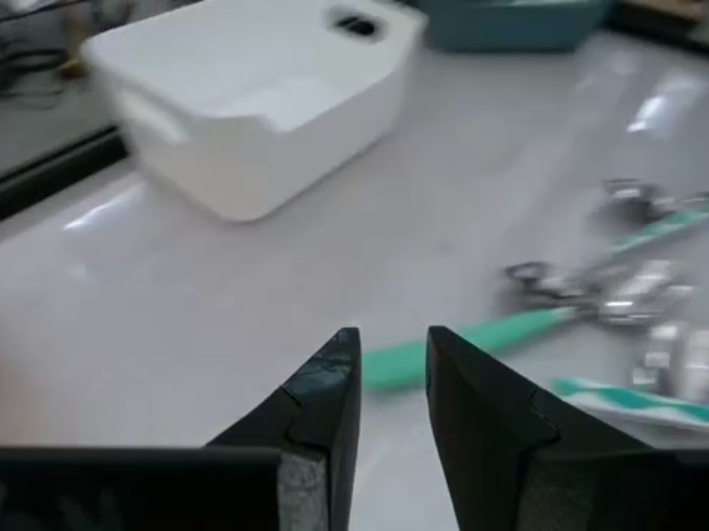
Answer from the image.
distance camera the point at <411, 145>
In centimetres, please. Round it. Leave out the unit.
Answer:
38
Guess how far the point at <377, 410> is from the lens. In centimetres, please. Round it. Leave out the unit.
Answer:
23
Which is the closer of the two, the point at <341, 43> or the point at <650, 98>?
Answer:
point at <341, 43>
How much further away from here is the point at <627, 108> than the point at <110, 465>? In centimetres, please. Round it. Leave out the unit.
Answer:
41
